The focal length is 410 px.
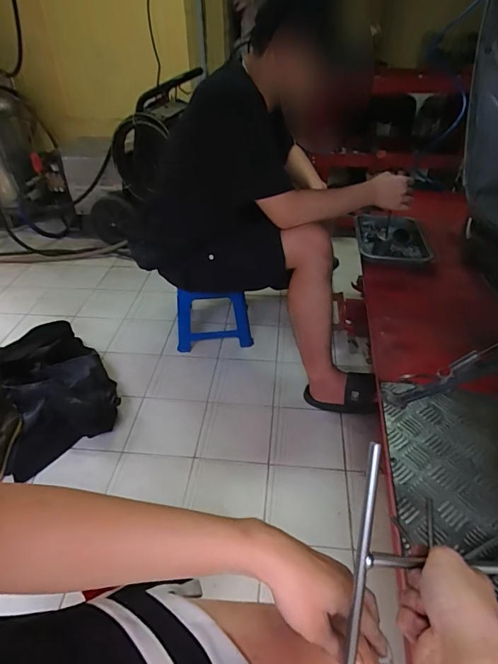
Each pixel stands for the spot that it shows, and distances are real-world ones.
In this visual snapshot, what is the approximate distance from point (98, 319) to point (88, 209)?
713mm

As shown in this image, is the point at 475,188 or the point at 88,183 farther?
the point at 88,183

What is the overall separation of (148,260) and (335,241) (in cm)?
122.5

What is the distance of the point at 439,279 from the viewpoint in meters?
1.136

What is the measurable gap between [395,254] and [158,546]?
111.5 cm

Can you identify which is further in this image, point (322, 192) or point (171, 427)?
point (171, 427)

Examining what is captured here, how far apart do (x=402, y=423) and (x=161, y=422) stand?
0.699 meters

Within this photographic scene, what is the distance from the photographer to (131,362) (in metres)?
1.406

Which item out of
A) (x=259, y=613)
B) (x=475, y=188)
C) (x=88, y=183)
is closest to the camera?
(x=259, y=613)

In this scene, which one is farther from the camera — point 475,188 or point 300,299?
point 300,299

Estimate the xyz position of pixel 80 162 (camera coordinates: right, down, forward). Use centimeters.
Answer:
(-80.0, -80.6, 196.9)

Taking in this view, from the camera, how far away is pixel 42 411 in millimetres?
1134

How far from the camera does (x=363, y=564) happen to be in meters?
0.342

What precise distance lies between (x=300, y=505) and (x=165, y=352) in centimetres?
70.6

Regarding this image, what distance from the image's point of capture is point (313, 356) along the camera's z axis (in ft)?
3.874

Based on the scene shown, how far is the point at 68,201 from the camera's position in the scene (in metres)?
2.064

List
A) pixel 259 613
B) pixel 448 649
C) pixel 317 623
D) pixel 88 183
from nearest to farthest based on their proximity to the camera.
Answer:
pixel 448 649 < pixel 317 623 < pixel 259 613 < pixel 88 183

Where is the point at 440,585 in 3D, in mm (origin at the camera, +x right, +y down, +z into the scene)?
(133, 176, 288)

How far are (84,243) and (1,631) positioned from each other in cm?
197.9

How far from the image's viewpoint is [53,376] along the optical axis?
48.82 inches

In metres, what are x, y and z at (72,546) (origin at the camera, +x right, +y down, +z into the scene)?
(-0.137, 0.166, 0.321)

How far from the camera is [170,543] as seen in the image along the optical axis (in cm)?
33.9

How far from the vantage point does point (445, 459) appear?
0.724 metres
